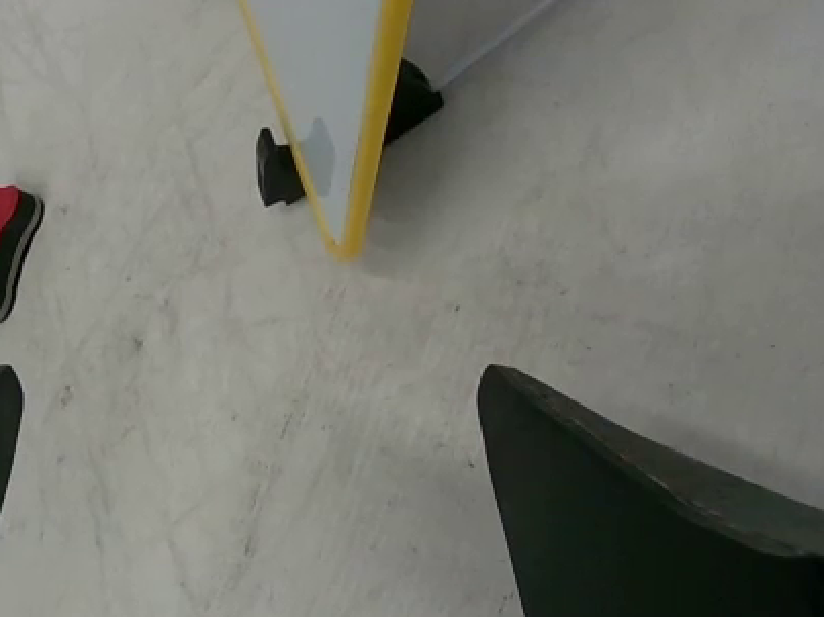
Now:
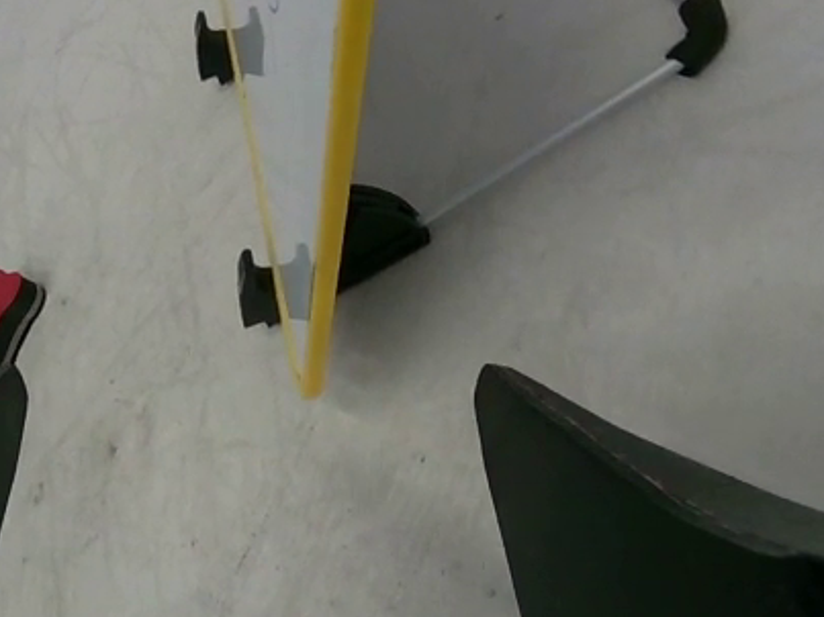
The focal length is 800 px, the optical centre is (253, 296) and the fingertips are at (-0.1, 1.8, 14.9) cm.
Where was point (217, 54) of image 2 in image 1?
out of view
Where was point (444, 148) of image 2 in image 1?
[447, 13]
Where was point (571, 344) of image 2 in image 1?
[593, 184]
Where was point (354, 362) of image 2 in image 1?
[379, 228]
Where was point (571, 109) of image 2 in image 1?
out of view
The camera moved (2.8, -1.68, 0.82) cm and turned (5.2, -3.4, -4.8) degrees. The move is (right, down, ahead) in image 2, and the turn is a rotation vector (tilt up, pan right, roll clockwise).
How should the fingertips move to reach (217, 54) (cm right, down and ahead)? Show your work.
Match in image 1: out of view, so can't triangulate
Depth ≈ 37.8 cm
Right of the camera = (x − centre x) × depth ÷ focal length = (217 − 253) × 37.8 ÷ 800 = -1.7 cm
Down from the camera = (y − centre y) × depth ÷ focal length = (54 − 296) × 37.8 ÷ 800 = -11.4 cm
Offset = (right, down, depth) − fingertips = (-1.7, -11.4, 37.8) − (-0.1, 1.8, 14.9) = (-1.6, -13.2, 22.9) cm
Between the fingers? no
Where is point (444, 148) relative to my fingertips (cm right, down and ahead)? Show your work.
Match in image 1: (447, 13)
Lens distortion: small
Without the rotation = (447, 13) rotated by (-5.2, 3.4, 4.8) degrees = (512, 107)
Parallax in x = 512 − 444 = 68 px
Pixels from centre = 512 − 253 = 259 px
Depth = (focal length × move right − pixels from centre × move ahead) ÷ parallax = (800 × 2.8 − 259 × 0.82) ÷ 68 = (2240 − 212.38) ÷ 68 = 2027.62 ÷ 68 = 29.8 cm
Right of the camera = (x − centre x) × depth ÷ focal length = (444 − 253) × 29.8 ÷ 800 = 7.1 cm
Down from the camera = (y − centre y) × depth ÷ focal length = (148 − 296) × 29.8 ÷ 800 = -5.5 cm
Offset = (right, down, depth) − fingertips = (7.1, -5.5, 29.8) − (-0.1, 1.8, 14.9) = (7.2, -7.3, 14.9) cm
Between the fingers? no
